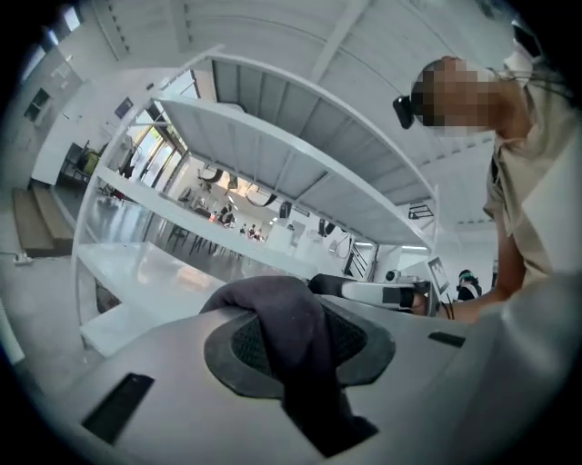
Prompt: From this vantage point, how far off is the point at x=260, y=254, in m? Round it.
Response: 0.42 metres.

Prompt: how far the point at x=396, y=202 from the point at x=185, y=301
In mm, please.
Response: 1806 millimetres.

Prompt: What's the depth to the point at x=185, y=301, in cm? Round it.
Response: 49 centimetres.

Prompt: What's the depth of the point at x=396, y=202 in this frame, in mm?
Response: 1193 millimetres.

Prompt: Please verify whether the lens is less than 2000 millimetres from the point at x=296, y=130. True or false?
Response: True.

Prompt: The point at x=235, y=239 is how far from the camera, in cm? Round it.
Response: 40 centimetres.

